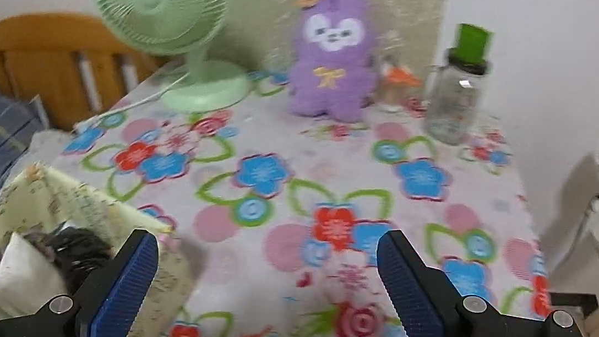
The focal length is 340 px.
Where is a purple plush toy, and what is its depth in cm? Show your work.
Position in the image: (331, 75)
Edges: (294, 48), (370, 59)
Apparent span = sqrt((370 - 294)^2 + (59 - 48)^2) = 77 px
True span: about 12.4 cm
Distance from the camera = focal length * true span / apparent span = 340 * 12.4 / 77 = 54.8 cm
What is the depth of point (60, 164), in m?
0.454
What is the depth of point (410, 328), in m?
0.082
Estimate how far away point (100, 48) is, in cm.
73.4
